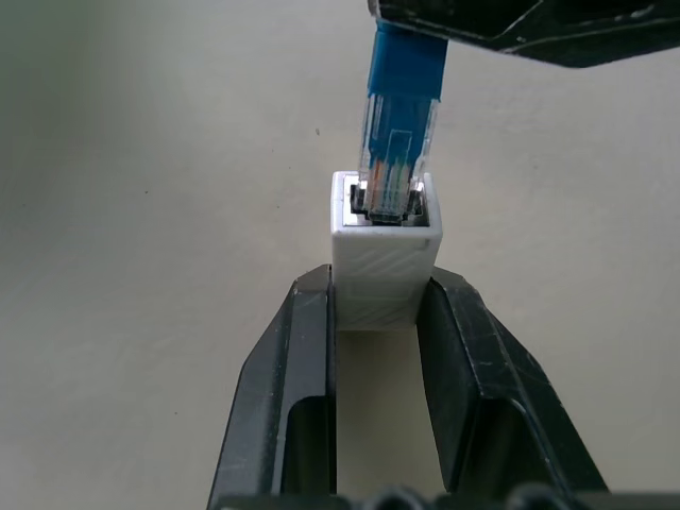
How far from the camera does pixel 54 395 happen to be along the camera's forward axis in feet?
0.310

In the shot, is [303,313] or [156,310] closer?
[303,313]

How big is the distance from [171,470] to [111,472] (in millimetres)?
13

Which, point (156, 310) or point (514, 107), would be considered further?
point (514, 107)

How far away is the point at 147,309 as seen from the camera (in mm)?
104

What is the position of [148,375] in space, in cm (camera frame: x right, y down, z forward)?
(-4.5, 2.8, 9.8)

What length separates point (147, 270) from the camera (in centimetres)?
10.7

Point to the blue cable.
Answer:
(398,159)

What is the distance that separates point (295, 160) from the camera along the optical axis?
126 mm

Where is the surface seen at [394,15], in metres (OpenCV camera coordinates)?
(0.008, -0.036, 0.061)

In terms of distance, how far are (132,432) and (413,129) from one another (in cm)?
8.8

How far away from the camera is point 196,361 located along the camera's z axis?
0.328 ft

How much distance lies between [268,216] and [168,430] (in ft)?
0.193

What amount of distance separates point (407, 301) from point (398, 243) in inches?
0.64

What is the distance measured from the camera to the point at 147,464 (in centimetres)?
9.1

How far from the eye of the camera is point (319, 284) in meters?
0.082

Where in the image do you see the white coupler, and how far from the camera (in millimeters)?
(385, 256), 78 millimeters

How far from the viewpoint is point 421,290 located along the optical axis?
85mm

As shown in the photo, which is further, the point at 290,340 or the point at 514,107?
the point at 514,107
